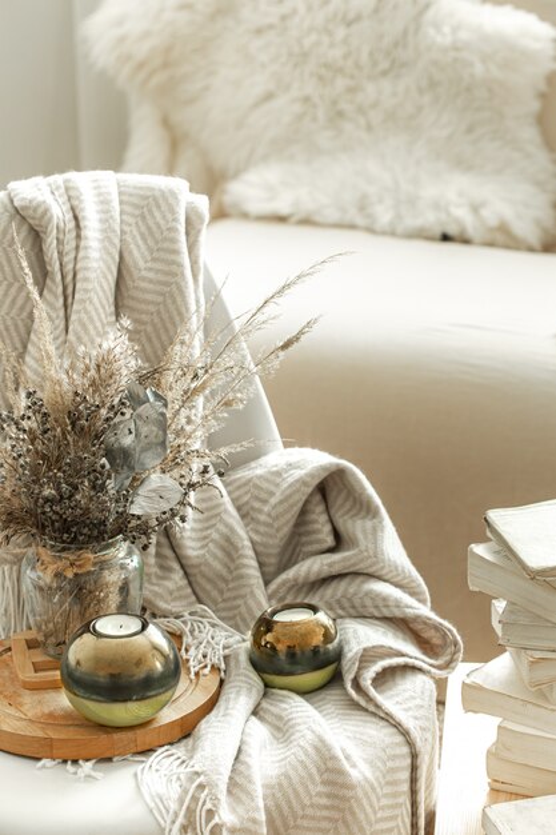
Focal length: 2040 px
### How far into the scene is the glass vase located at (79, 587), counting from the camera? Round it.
1.7 meters

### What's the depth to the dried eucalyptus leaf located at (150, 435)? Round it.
1.7 meters

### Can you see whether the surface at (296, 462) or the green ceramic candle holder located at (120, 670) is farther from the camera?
the surface at (296, 462)

